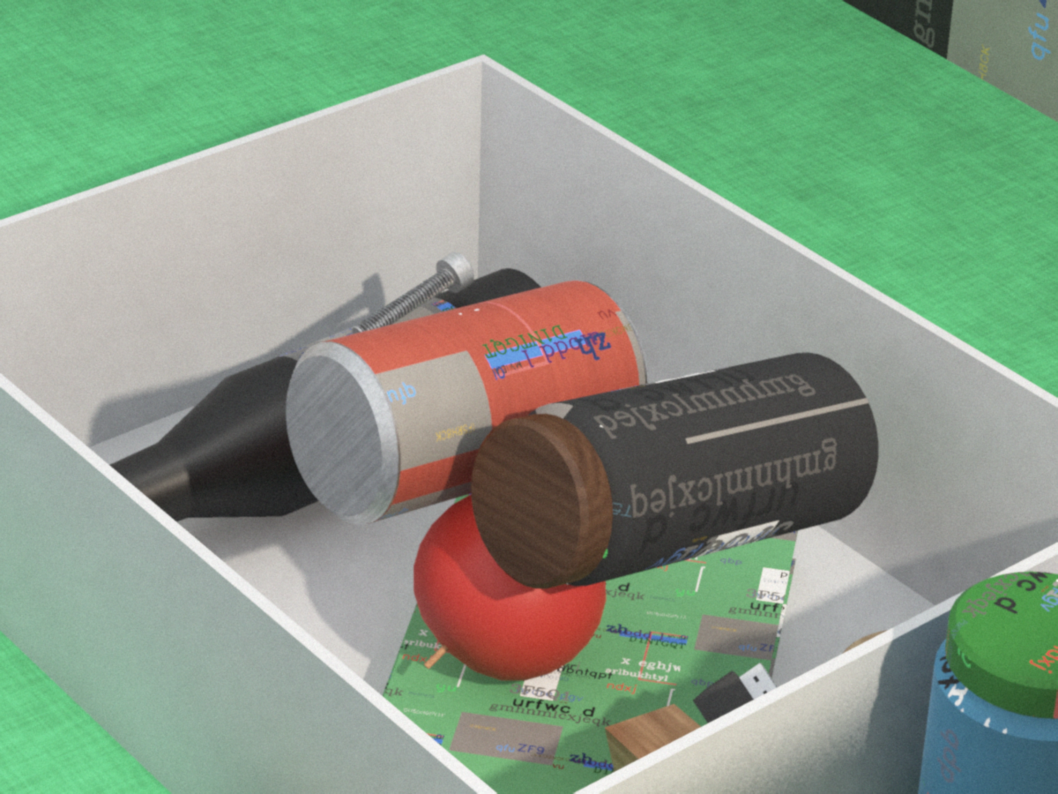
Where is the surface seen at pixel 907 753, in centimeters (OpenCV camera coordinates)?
(12.6, 11.9, 101.6)

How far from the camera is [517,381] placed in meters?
1.079

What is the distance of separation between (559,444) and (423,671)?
139 millimetres

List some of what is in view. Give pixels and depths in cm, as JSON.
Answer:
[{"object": "jar", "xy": [673, 470], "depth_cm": 103.7}, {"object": "bolt", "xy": [447, 277], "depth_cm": 124.0}]

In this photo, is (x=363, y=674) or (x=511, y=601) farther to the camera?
(x=363, y=674)

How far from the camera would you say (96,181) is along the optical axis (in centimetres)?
145.5

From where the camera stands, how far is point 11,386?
108.7 centimetres

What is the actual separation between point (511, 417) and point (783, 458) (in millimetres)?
97

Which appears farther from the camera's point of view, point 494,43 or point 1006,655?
point 494,43

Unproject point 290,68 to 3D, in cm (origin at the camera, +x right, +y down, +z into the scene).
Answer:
(-12.2, -16.8, 155.7)

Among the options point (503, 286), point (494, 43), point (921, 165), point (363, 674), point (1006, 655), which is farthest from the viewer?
point (494, 43)

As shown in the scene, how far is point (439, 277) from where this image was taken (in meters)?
1.240

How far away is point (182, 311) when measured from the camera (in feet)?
4.141

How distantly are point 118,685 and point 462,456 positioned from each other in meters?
0.151

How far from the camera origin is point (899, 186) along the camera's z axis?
147.1cm

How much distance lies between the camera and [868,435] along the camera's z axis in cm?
110.3

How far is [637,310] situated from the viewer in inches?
50.33

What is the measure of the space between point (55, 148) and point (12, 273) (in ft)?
0.970
